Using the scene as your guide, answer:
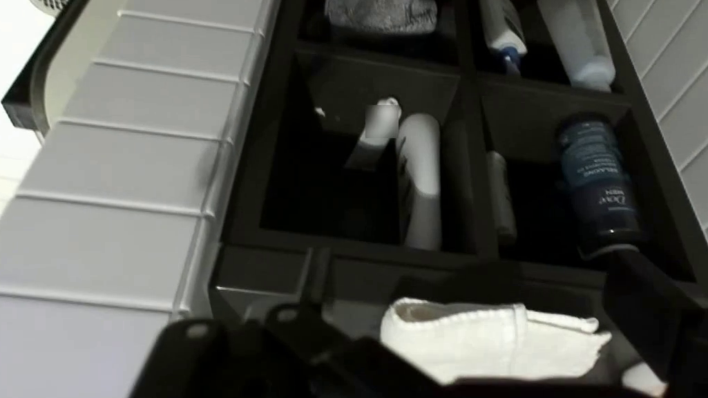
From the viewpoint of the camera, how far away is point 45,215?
0.36m

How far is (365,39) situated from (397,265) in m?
0.40

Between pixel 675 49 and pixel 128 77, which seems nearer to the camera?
pixel 128 77

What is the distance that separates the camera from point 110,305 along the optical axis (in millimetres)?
326

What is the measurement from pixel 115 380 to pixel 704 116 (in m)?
0.57

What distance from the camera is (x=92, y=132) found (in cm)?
41.1

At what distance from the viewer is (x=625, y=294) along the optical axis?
0.470 feet

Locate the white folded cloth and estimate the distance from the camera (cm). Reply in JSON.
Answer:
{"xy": [495, 345], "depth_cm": 37.6}

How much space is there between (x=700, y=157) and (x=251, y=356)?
0.55 m

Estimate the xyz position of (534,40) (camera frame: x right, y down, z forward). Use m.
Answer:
(0.269, -0.236, 0.750)

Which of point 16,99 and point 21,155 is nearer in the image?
point 16,99

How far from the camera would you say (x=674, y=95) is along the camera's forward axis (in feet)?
1.82

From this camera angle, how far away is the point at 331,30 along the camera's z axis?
0.70m

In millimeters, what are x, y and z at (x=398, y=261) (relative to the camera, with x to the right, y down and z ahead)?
(37, 51, 411)

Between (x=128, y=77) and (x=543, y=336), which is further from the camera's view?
(x=128, y=77)

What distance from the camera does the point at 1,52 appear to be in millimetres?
1482

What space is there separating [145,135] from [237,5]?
0.20m

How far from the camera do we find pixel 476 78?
57.6cm
